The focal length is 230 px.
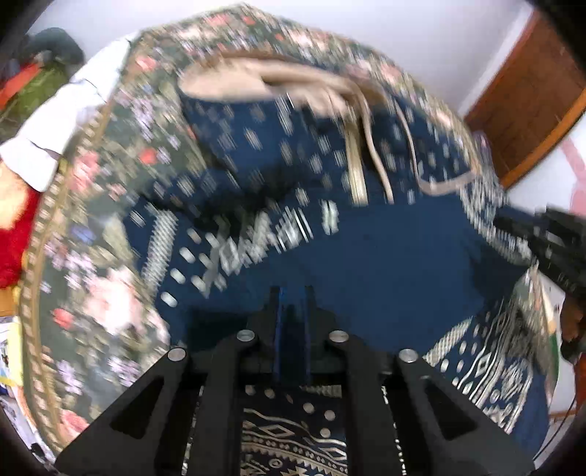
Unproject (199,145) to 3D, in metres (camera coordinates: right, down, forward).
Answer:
(-0.101, -0.098, 0.214)

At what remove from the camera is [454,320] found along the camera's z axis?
0.521ft

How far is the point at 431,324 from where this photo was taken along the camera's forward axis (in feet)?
0.52

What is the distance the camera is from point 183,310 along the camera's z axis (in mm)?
154

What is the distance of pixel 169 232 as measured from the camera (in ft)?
0.56

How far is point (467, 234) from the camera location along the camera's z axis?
0.20 metres

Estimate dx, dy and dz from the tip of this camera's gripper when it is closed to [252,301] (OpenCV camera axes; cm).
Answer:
(-3.2, 1.7, 3.9)

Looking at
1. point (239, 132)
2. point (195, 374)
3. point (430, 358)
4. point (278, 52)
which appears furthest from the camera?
point (278, 52)

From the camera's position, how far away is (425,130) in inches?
8.86

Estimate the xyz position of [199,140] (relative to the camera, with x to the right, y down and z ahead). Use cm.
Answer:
(-10.2, -10.5, 21.4)

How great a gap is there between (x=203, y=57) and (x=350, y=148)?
33.1 centimetres

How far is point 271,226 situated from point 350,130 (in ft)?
0.42

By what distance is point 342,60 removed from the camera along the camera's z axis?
0.37 m

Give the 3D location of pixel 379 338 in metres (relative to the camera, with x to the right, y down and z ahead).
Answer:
(0.068, 0.081, 0.156)

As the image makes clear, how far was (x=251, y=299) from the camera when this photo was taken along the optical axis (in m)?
0.17

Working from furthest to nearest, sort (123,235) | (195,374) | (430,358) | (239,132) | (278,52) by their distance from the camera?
(278,52), (239,132), (123,235), (430,358), (195,374)

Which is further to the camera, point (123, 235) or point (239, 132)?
point (239, 132)

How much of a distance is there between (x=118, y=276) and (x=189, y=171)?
0.13m

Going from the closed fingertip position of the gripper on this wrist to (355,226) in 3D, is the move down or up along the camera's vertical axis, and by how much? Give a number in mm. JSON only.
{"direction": "up", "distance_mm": 43}

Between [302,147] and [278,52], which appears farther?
[278,52]

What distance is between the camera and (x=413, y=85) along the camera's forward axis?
36.6cm

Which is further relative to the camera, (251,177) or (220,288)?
(251,177)

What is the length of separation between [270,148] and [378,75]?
1.058ft

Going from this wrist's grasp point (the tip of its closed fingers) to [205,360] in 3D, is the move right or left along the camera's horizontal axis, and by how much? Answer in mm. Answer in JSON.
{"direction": "left", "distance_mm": 30}

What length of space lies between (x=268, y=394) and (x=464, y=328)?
0.19 metres

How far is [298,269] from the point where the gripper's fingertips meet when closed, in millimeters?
55

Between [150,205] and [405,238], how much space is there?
240mm
